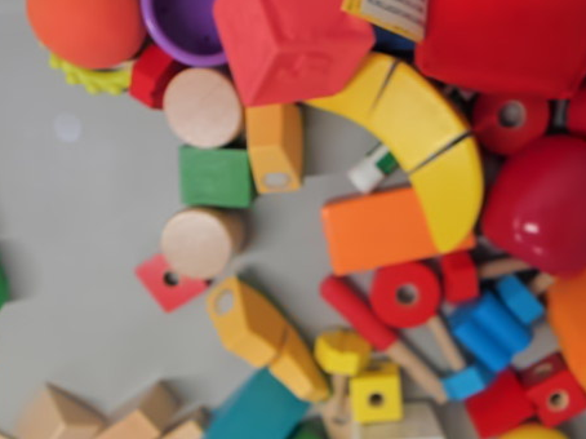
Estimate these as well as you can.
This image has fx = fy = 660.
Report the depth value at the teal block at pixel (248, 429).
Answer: Roughly 43.4 centimeters from the viewpoint.
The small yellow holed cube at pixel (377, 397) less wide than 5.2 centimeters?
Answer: Yes
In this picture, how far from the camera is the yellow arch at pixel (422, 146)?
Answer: 36.4 centimeters, roughly.
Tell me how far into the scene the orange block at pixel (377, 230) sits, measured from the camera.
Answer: It's about 40.6 centimeters away.
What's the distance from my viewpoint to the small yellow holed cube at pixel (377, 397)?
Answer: I'd estimate 44.5 centimeters.
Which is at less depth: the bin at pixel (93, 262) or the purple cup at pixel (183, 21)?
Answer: Closer: the purple cup
